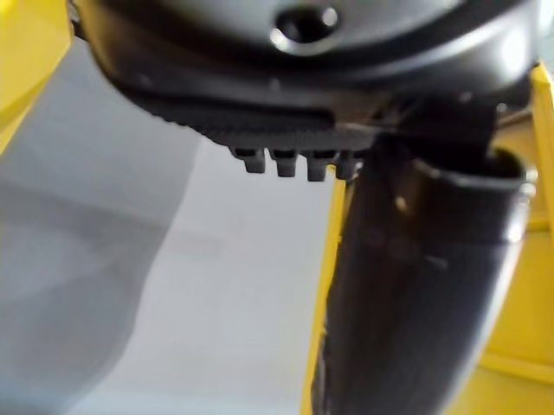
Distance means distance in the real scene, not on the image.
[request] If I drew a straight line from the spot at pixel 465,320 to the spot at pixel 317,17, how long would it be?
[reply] That's roughly 5.8 centimeters.
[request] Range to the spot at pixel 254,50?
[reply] Its depth is about 4.3 centimeters.
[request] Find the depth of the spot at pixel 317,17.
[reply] I'd estimate 4.5 centimeters.
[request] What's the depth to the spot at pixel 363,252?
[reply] The depth is 5.0 centimeters.
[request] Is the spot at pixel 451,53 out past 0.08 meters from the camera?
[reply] no
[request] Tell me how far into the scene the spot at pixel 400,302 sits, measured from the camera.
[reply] 4.8 centimeters or so.
